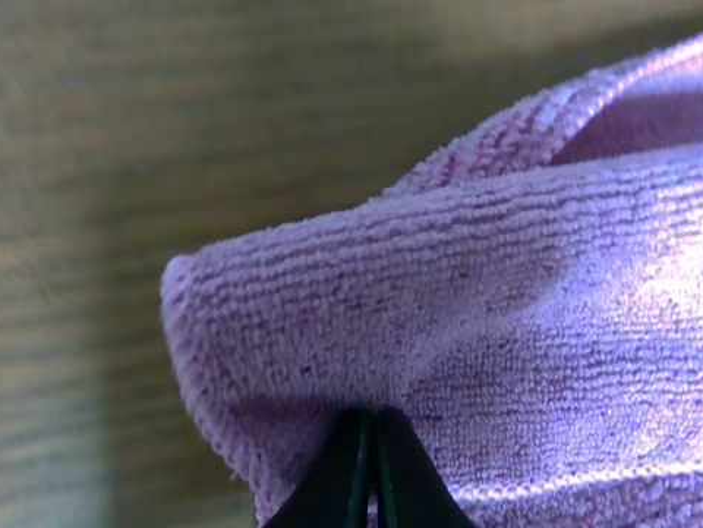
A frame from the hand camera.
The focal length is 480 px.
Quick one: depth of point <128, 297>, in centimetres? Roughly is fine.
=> About 9 centimeters from the camera.
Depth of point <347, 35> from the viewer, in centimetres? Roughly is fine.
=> Around 9 centimeters.
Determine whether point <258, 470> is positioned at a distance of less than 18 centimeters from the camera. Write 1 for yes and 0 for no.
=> 1
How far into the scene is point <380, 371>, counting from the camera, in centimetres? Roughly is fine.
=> 8 centimeters.
